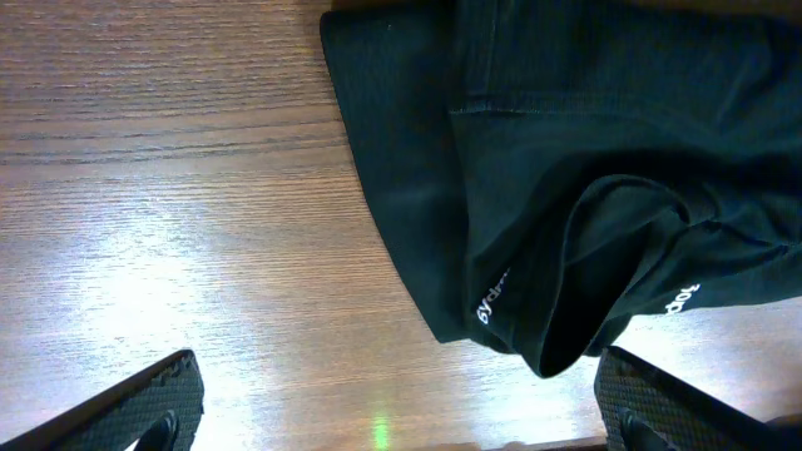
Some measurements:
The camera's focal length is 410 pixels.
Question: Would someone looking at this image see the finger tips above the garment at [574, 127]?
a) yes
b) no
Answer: b)

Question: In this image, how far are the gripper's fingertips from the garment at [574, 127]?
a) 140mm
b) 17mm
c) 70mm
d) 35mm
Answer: a)

